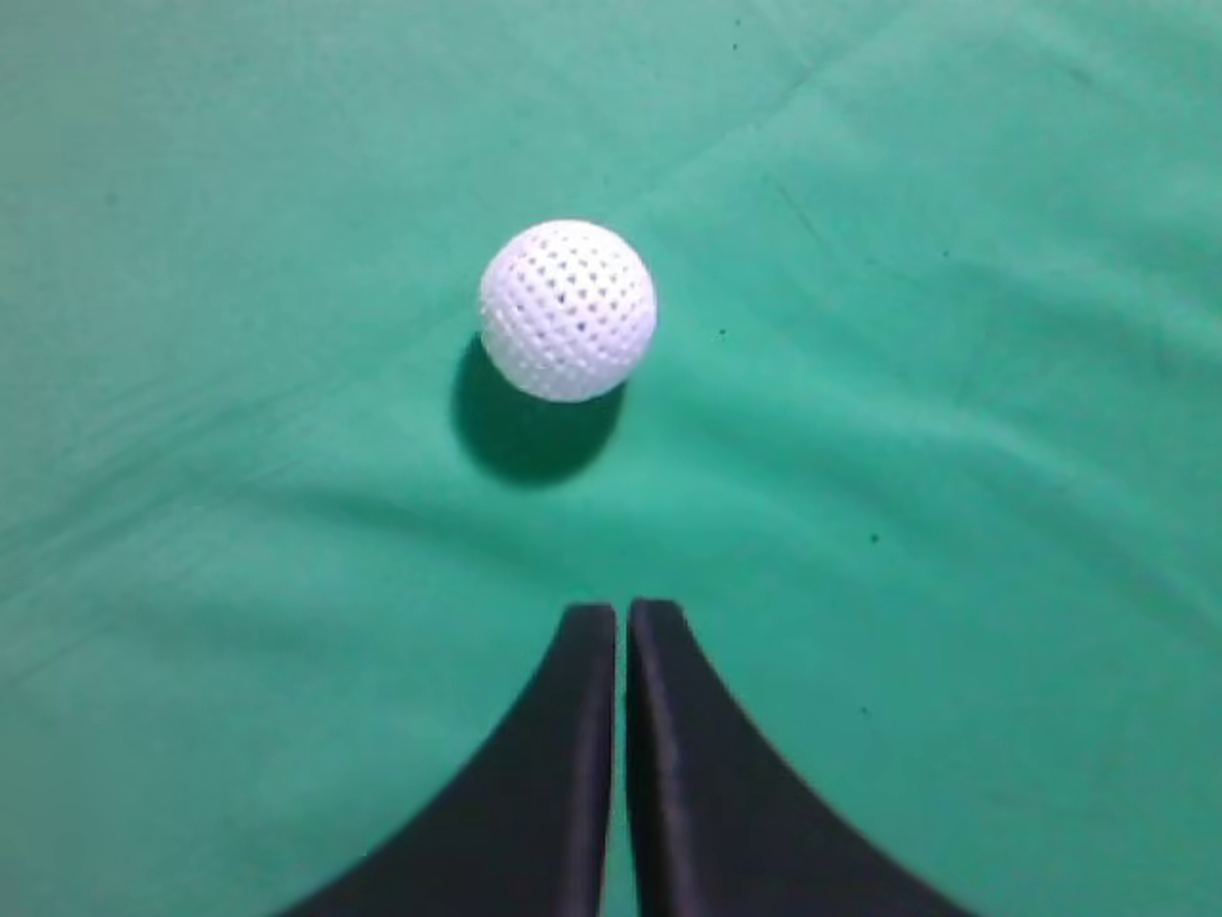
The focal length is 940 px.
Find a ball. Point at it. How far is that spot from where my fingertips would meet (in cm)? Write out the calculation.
Where the fingertips would meet: pixel (628, 674), depth: about 12.0 cm
Ball: pixel (568, 312), depth: about 19.7 cm
Forward = object depth - fingertip depth = 19.7 - 12.0 = 7.7 cm
Right of the fingertips: about -1.1 cm
Down from the fingertips: about -5.6 cm
Total distance = sqrt(forward^2 + right^2 + down^2) = sqrt(7.7^2 + (-1.1)^2 + (-5.6)^2) = 9.6 cm
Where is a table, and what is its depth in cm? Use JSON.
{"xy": [993, 383], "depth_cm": 24.2}
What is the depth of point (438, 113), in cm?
23.8
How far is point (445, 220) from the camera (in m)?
0.236
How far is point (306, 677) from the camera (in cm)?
22.8
